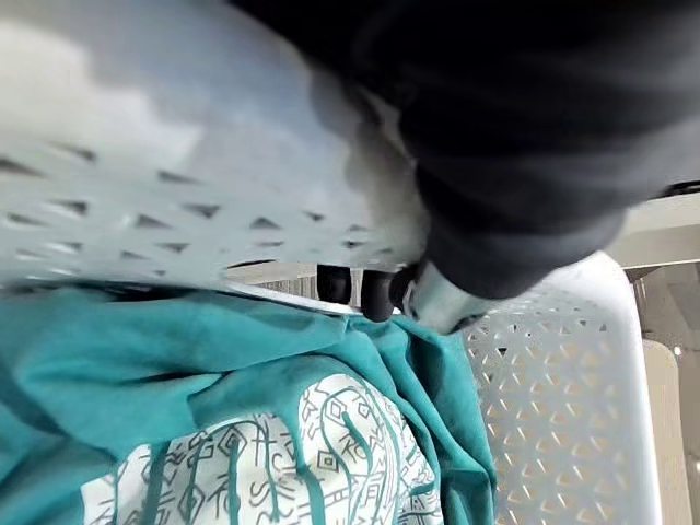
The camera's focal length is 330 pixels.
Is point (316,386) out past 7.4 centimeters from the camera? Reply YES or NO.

YES

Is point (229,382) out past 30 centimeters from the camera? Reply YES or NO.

NO

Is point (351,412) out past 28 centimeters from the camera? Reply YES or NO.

NO

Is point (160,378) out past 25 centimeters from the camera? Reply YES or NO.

NO

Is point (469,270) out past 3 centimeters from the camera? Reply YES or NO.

YES

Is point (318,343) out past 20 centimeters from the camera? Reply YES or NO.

NO

